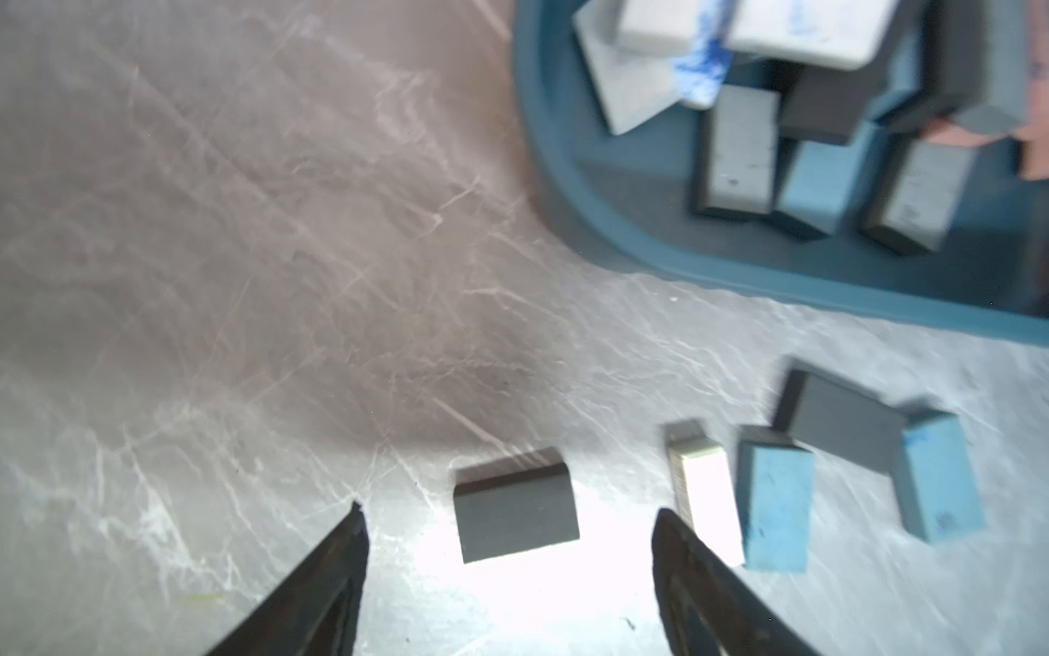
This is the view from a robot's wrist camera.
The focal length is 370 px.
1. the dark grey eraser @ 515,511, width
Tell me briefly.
Around 2.9 cm, I'd say.
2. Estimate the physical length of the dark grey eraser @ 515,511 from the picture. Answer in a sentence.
I'd guess 4.5 cm.
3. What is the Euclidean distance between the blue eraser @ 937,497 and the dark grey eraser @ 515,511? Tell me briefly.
Just about 16.6 cm.
